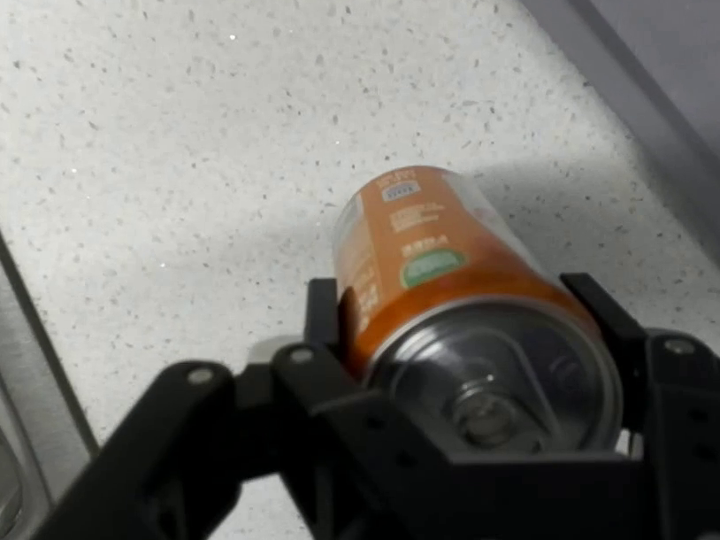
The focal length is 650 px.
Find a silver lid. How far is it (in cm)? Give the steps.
Pixel: (492, 371)
Opposite edges: (371, 373), (618, 376)
Size in the image = sqrt((618 - 371)**2 + (376 - 373)**2) = 247 px
True size ~ 5.1 cm
Distance from the camera = focal length * true size / size in the image = 650 * 5.1 / 247 = 13.4 cm
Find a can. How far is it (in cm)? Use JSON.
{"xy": [472, 337], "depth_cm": 13.1}
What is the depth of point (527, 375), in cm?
13.2
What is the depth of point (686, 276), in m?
0.287
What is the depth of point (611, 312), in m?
0.146
